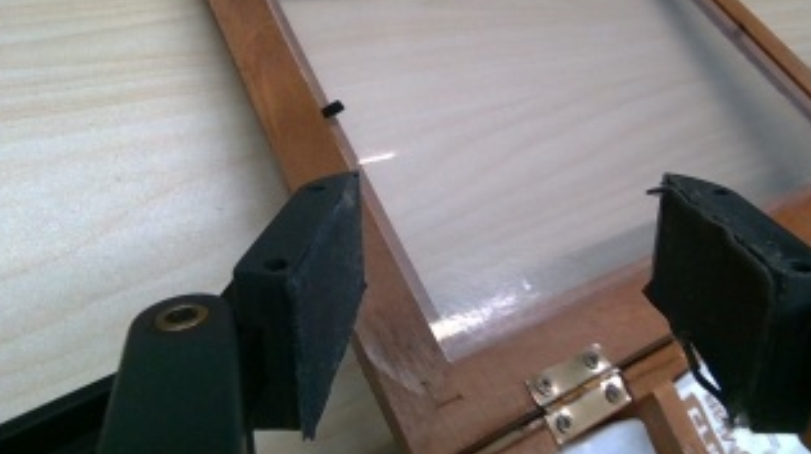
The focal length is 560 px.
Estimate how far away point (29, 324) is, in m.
0.138
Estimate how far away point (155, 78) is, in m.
0.179
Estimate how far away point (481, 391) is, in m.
0.127
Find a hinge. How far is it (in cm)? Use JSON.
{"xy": [578, 393], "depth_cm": 13.3}
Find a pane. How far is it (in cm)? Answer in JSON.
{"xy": [542, 78], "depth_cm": 25.1}
